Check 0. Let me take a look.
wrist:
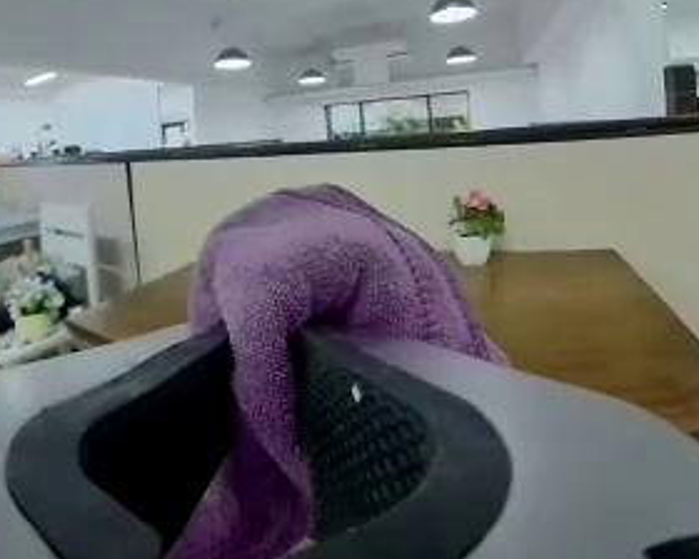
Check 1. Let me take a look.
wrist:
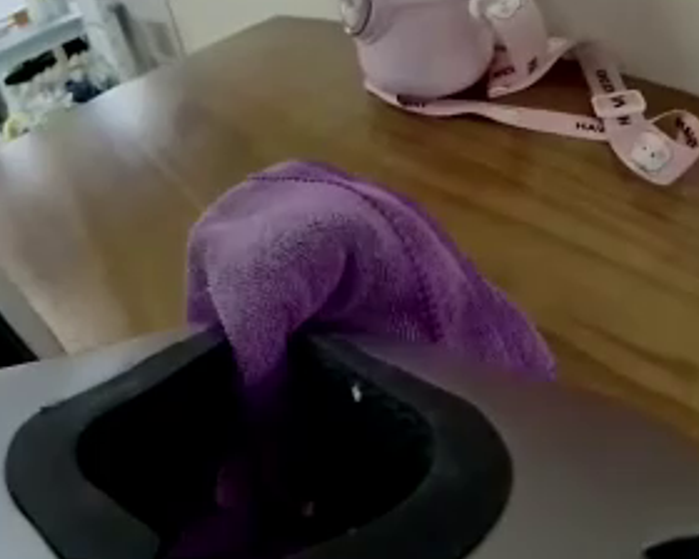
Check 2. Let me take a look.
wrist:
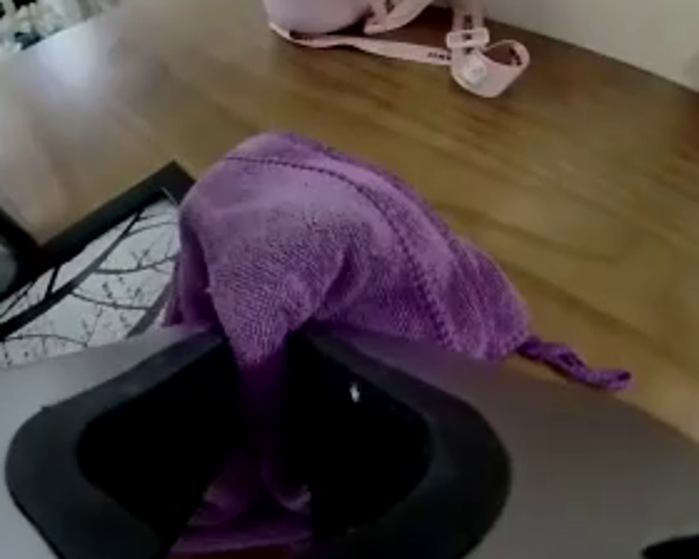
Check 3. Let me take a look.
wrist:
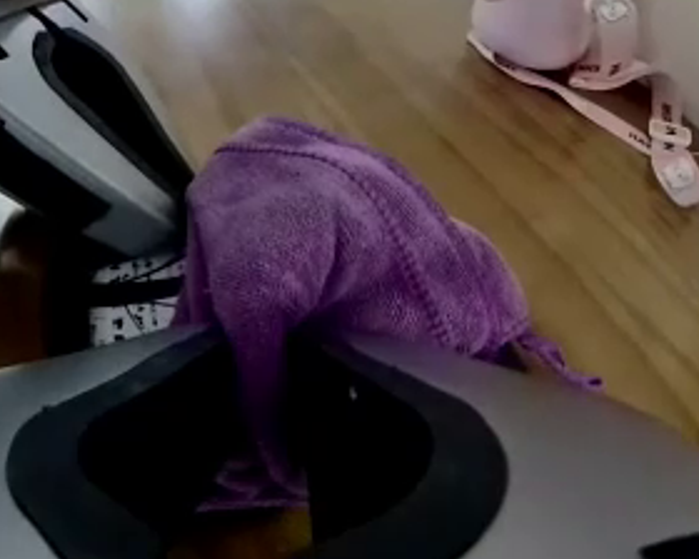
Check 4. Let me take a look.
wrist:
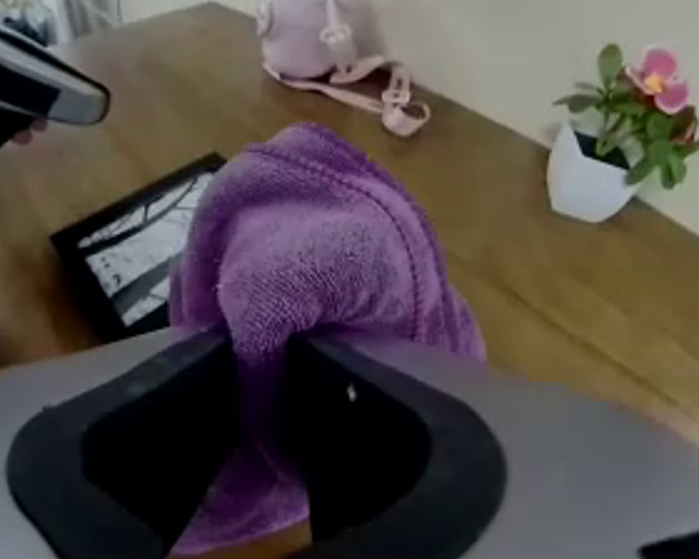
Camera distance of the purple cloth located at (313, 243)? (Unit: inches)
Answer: 4.1 inches
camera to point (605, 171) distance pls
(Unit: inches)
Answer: 11.4 inches
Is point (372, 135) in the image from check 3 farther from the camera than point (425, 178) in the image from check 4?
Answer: no
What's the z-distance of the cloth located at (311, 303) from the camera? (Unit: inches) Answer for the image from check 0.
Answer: 4.2 inches
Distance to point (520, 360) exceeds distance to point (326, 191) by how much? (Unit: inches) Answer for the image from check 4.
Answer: 5.9 inches
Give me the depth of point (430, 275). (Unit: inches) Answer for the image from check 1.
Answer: 4.8 inches
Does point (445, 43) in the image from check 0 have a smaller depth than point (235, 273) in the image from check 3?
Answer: no
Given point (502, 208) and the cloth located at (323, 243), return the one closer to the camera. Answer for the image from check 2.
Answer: the cloth located at (323, 243)
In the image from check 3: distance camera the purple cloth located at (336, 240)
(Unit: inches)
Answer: 4.2 inches
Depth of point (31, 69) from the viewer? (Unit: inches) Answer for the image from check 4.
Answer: 5.3 inches
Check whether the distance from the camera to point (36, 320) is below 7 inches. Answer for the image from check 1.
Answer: yes
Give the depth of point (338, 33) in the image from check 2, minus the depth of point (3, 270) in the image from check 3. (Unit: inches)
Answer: 5.2 inches
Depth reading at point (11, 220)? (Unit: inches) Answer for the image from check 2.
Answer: 5.5 inches
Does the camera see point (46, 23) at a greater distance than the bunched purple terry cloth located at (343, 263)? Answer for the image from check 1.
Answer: yes
